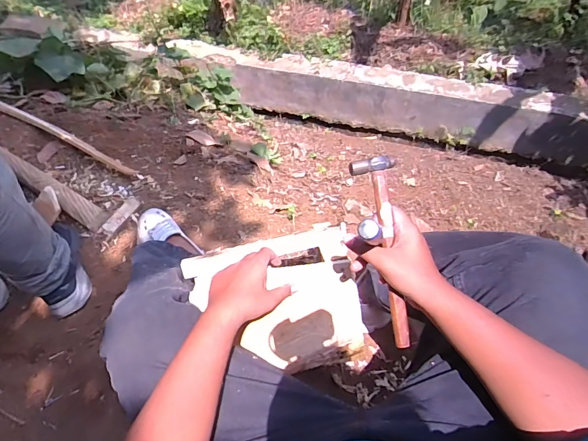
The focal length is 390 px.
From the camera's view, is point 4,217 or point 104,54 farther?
point 104,54

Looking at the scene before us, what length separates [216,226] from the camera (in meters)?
1.087

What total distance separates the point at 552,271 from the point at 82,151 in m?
1.317

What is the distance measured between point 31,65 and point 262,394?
1.716 meters

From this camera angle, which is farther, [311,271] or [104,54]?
[104,54]

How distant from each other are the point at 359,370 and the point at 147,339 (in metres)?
0.509

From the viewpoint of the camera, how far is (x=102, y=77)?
5.811 feet

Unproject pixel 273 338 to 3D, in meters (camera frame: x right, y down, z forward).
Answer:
(-0.033, 0.192, 0.636)

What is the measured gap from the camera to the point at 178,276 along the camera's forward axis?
68.9 centimetres

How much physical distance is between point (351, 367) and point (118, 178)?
34.97 inches

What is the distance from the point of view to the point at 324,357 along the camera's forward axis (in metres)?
0.650

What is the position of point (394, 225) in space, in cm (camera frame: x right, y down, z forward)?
(13.1, 0.7, 50.9)

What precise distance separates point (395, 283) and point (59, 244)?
737 millimetres

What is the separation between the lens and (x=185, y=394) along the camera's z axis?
1.407 ft

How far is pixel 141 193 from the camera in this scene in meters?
1.176

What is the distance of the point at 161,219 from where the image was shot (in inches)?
40.17

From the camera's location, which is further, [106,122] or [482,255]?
[106,122]

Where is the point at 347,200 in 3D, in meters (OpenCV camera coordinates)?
(0.205, -0.077, 1.507)

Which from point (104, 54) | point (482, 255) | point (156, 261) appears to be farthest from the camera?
point (104, 54)

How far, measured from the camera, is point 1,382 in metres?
0.837

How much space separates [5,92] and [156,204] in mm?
1025

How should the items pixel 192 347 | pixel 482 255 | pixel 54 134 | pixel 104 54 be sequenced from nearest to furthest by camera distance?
pixel 192 347
pixel 482 255
pixel 54 134
pixel 104 54

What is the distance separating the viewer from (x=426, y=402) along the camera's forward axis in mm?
508
